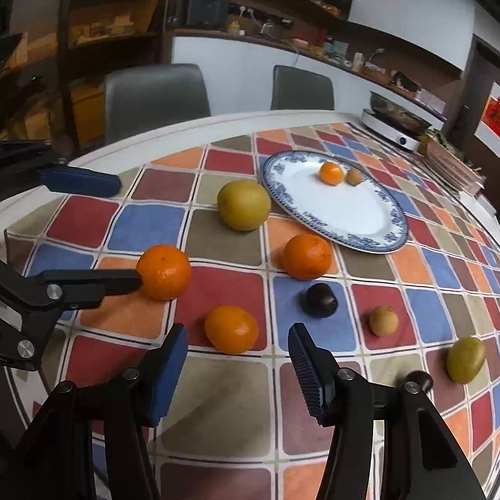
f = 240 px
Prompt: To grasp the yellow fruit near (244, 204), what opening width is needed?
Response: Approximately 48 mm.

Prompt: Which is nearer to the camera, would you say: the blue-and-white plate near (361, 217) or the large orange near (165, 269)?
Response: The large orange.

